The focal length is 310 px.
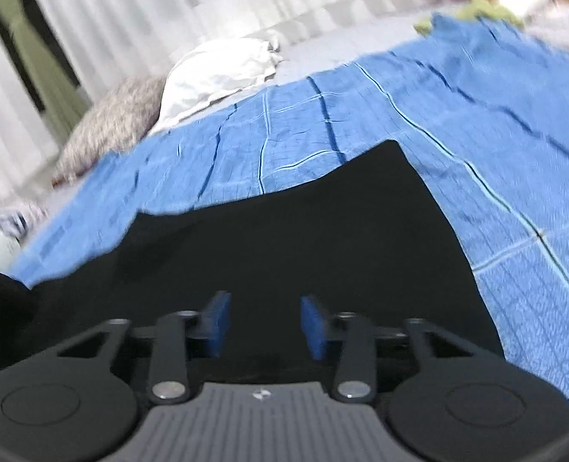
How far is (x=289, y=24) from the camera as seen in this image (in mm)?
1372

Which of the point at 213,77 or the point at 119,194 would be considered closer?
the point at 119,194

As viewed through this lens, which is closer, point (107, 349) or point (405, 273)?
point (107, 349)

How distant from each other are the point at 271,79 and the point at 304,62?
14.3 centimetres

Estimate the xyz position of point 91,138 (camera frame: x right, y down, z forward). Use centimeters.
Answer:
(-72.6, -35.0, 100.6)

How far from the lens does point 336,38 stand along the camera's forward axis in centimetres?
113.3

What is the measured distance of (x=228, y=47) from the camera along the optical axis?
3.296ft

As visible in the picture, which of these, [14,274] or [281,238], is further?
[14,274]

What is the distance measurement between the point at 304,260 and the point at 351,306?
2.42 inches

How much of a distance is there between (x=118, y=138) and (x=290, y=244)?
1.00 meters

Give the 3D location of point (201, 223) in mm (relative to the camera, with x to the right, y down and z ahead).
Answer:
(-89, -8, 332)

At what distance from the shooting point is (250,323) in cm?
20.7

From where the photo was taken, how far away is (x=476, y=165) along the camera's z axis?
247 mm

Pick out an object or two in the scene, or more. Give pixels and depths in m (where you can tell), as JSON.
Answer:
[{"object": "grey pillow", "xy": [113, 125], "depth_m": 1.021}, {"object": "bed", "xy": [351, 42]}, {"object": "blue checked blanket", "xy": [500, 129], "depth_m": 0.267}, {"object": "white pillow", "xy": [219, 70], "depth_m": 0.958}]

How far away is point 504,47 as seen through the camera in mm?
416

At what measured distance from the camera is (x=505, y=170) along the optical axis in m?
0.23

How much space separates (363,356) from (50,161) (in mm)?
1961

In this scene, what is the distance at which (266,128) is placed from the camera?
1.684 ft
